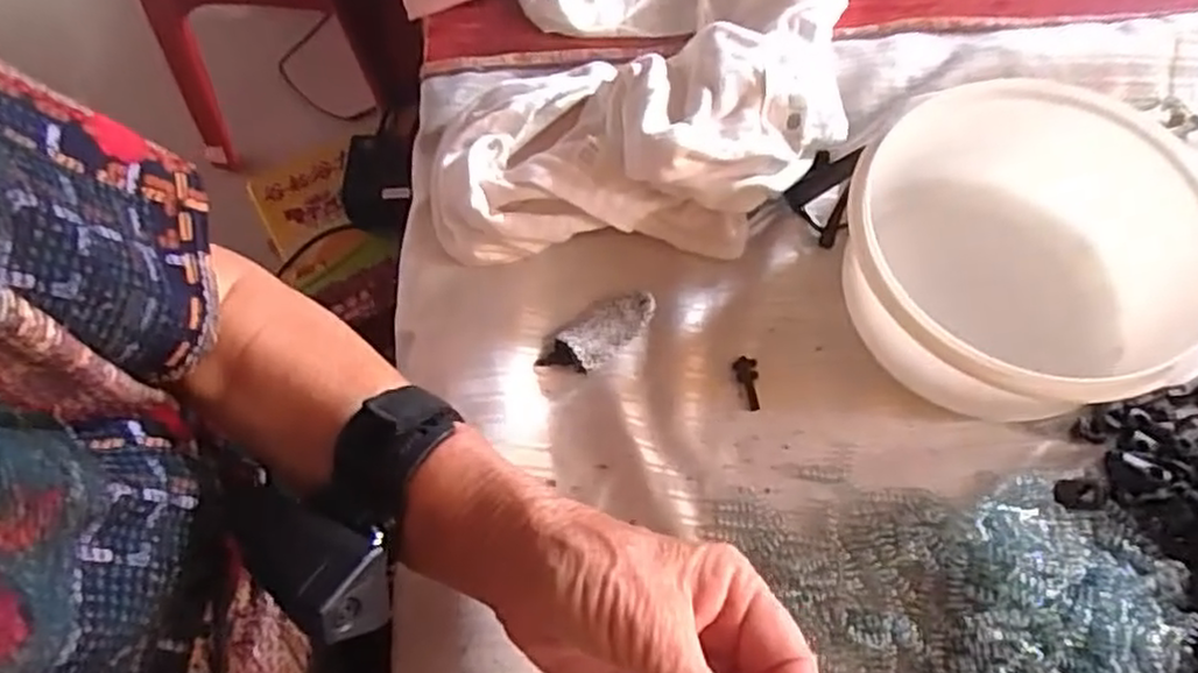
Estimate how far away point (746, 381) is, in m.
0.398
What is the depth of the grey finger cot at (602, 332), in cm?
41.1
